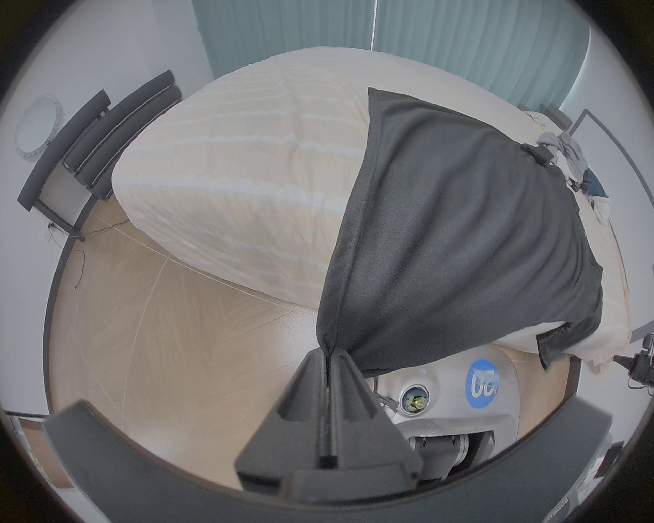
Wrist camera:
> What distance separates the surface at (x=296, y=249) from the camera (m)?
0.186 m
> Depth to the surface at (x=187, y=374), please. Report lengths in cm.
43.2 cm
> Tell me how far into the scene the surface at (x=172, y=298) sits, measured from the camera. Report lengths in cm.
53.2 cm
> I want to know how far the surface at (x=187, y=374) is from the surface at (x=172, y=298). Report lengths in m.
0.286 m
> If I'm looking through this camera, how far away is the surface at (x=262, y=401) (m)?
0.421 m
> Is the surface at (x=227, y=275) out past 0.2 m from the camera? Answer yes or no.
yes
